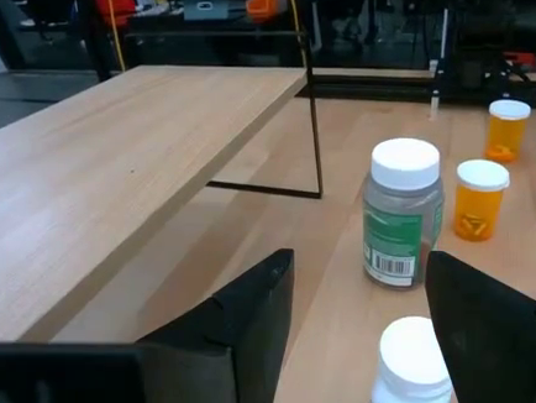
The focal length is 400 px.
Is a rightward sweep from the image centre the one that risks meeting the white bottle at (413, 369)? yes
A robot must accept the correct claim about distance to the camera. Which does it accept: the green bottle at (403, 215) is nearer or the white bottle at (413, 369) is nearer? the white bottle is nearer
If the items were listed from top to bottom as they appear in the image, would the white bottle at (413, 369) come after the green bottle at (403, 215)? yes
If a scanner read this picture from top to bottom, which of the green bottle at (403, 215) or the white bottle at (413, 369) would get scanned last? the white bottle
